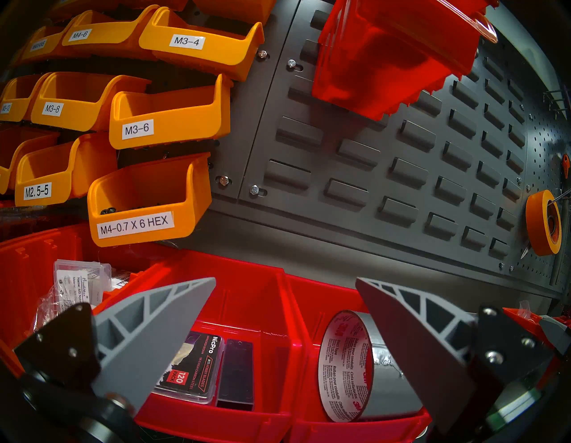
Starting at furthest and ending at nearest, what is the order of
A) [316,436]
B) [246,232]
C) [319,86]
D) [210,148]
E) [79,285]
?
[246,232] → [210,148] → [319,86] → [79,285] → [316,436]

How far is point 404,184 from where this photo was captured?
0.861ft

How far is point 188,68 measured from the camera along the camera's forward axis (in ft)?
0.687

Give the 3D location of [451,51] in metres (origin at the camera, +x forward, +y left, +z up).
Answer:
(0.101, -0.101, 0.104)

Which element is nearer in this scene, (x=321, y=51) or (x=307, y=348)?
(x=307, y=348)

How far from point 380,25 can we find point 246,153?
17.0cm

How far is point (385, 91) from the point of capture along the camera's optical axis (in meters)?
0.169

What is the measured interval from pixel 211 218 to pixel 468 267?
38.0 cm

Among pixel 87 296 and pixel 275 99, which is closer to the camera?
pixel 87 296

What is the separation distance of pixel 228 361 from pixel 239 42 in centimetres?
25.1

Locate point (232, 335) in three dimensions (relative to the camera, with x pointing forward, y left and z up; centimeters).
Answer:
(21.6, 5.4, -11.7)

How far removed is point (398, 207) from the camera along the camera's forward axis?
0.262m

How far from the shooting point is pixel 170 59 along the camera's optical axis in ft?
0.528

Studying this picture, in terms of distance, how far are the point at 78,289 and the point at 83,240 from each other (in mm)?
66

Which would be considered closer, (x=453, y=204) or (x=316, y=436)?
(x=316, y=436)

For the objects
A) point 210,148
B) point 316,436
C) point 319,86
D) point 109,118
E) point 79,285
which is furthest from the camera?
point 210,148

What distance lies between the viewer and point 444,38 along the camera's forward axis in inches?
3.87

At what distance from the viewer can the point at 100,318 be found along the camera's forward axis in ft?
0.197

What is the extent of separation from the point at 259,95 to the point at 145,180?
152 millimetres

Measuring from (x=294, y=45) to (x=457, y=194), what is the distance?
28.6cm

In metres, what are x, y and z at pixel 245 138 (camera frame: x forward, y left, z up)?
(0.235, 0.044, 0.093)

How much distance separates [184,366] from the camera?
142 mm

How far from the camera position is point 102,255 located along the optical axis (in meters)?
0.184
